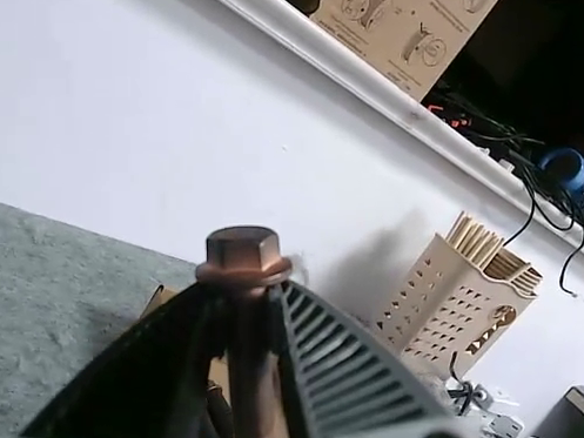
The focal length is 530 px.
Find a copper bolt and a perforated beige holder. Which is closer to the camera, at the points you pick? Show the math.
Copper bolt: pixel (243, 334), depth ≈ 11.4 cm
Perforated beige holder: pixel (456, 297), depth ≈ 55.6 cm
Compare the depths: 11.4 < 55.6
Answer: copper bolt
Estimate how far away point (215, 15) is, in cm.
44.4
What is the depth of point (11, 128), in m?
0.420
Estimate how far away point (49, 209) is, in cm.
46.5
